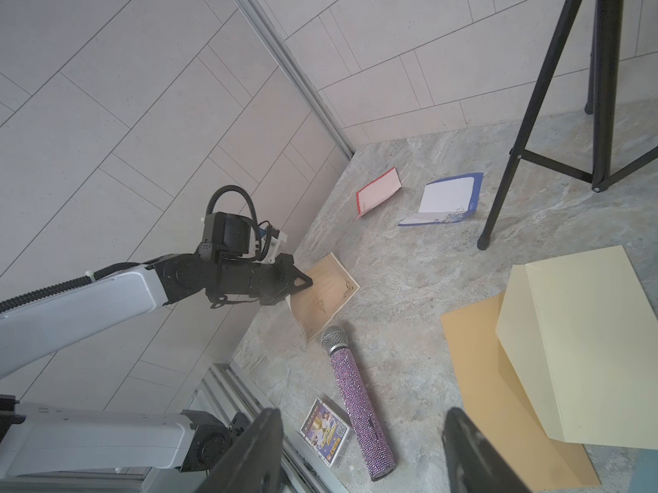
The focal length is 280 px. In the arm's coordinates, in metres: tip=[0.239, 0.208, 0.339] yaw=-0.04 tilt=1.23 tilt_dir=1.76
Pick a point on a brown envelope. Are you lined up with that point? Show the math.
Brown envelope: at (551, 464)
Spot straight below the gripper: (523, 485)
Gap right in the image ≈ 0.033 m
Gap up in the image ≈ 0.016 m
Image right, in the arm's axes = (cos(yaw), sin(yaw)) = (cos(-0.04), sin(-0.04)) = (0.999, -0.040)
Image up, in the arm's axes = (-sin(yaw), cos(yaw)) = (0.040, 0.999)
Move = gap right × image right + gap up × image up = 0.033 × (0.999, -0.040) + 0.016 × (0.040, 0.999) = (0.034, 0.015) m
Target = tip + move = (0.239, 0.208) + (0.034, 0.015) = (0.273, 0.223) m
Distance to move = √(0.034² + 0.015²) = 0.037 m
Lined up (within 0.02 m)? 0.037 ≥ 0.02, so no
